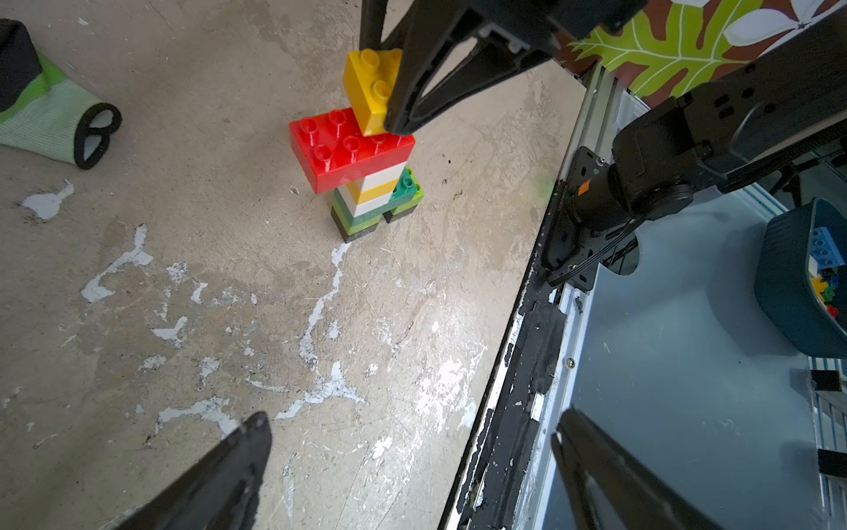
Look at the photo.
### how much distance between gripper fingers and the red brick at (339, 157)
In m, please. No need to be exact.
0.13 m.

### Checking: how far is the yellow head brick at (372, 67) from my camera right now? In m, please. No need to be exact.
0.14 m.

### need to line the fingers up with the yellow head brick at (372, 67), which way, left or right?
Left.

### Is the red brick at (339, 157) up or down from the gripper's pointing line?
Up.

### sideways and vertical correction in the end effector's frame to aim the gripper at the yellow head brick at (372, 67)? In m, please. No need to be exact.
Left by 0.02 m, then up by 0.10 m.

